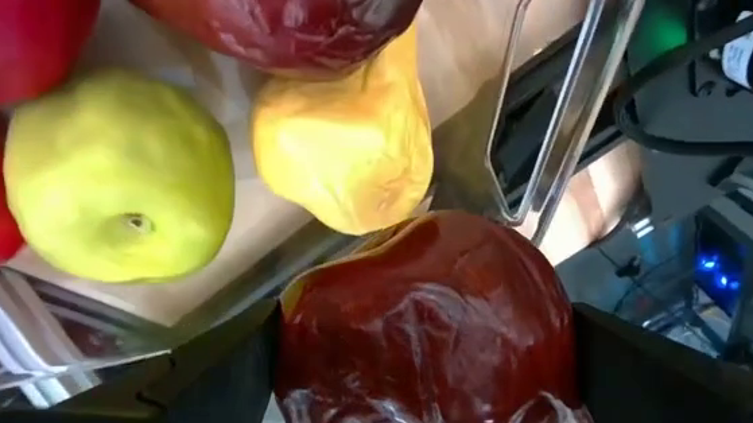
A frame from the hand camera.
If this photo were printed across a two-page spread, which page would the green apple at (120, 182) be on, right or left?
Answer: left
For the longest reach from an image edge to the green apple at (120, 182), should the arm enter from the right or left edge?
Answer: right
